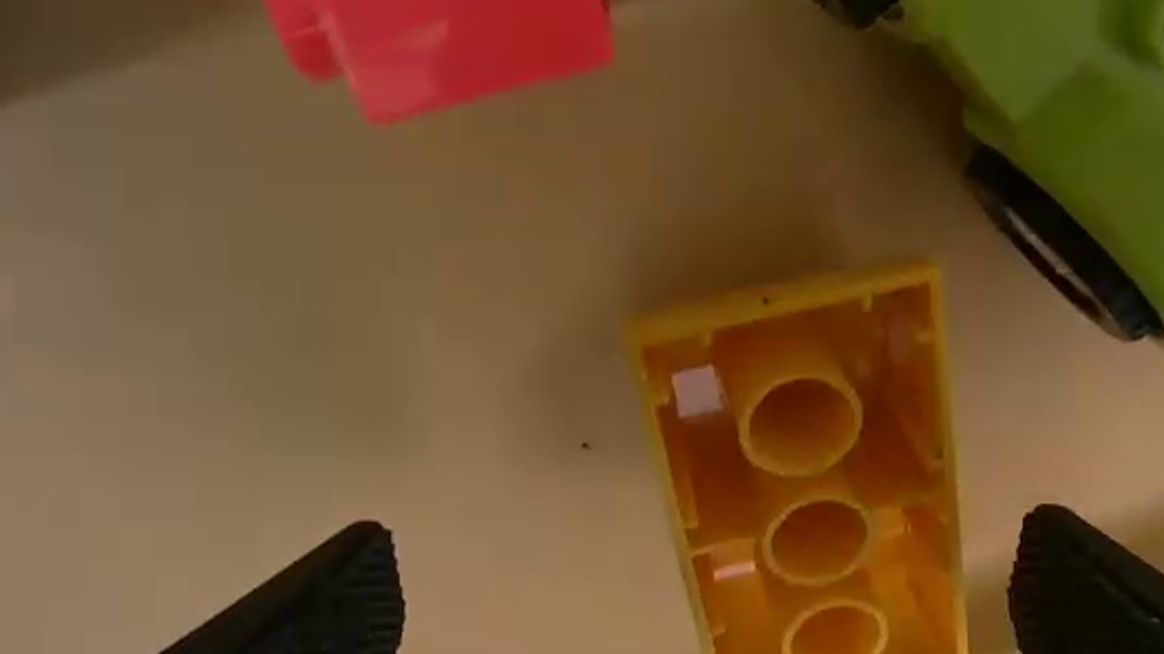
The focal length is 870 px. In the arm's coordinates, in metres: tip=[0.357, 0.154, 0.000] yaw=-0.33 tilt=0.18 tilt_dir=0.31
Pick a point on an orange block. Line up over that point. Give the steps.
Orange block: at (818, 533)
Spot straight below the gripper: (705, 551)
Gap right in the picture ≈ 0.015 m
Gap up in the picture ≈ -0.002 m
Picture right, in the arm's axes = (cos(yaw), sin(yaw)) = (cos(-0.33), sin(-0.33)) = (0.946, -0.324)
Picture up, in the arm's axes = (-sin(yaw), cos(yaw)) = (0.324, 0.946)
Move = gap right · picture right + gap up · picture up = 0.015 · (0.946, -0.324) + (-0.002) · (0.324, 0.946) = (0.014, -0.007) m
Target = tip + move = (0.357, 0.154) + (0.014, -0.007) = (0.371, 0.147) m
Distance to move = √(0.014² + (-0.007)²) = 0.016 m
Already lined up (within 0.02 m)? 0.016 < 0.02, so yes
